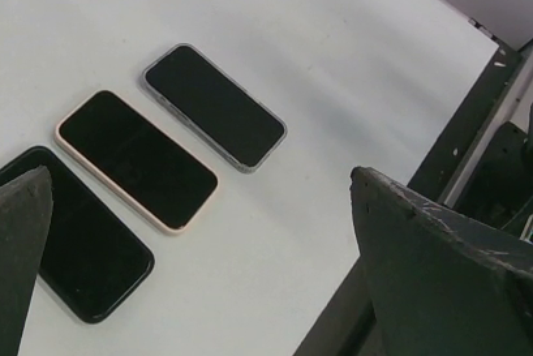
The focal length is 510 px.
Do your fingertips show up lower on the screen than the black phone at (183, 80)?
yes

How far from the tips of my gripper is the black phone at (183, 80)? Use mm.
387

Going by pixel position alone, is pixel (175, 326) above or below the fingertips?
below

